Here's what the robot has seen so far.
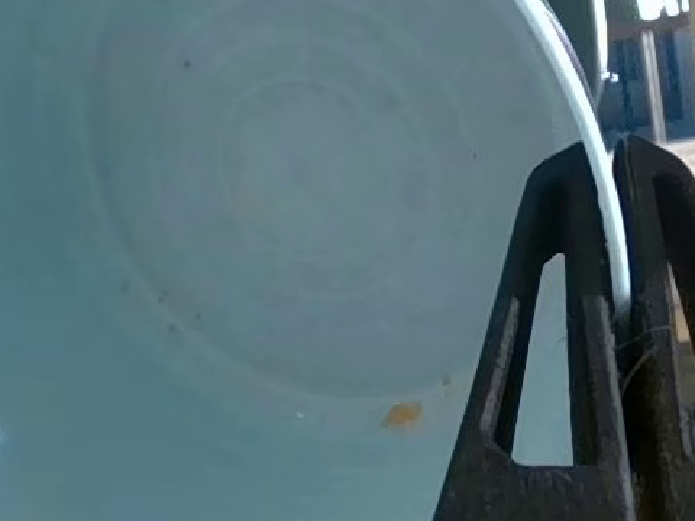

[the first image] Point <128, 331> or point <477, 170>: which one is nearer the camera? Point <477, 170>.
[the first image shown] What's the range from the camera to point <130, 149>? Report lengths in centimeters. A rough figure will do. 16cm.
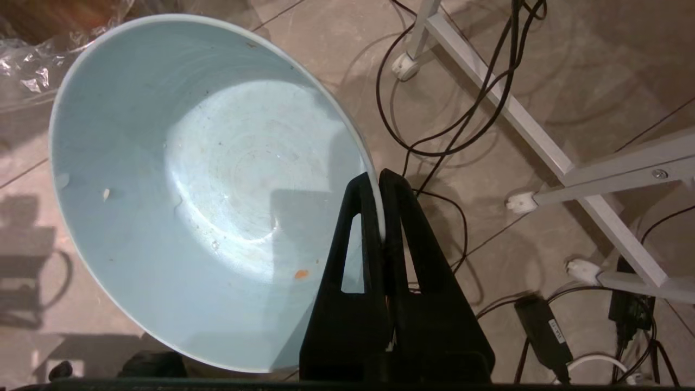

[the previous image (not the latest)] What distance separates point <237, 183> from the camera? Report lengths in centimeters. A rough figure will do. 16cm.
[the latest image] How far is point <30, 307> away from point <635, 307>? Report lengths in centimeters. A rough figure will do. 112cm.
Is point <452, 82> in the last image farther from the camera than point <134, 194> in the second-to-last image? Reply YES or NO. YES.
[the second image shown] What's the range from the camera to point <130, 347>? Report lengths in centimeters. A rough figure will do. 64cm.
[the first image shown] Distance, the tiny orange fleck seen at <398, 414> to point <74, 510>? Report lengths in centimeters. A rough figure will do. 5cm.
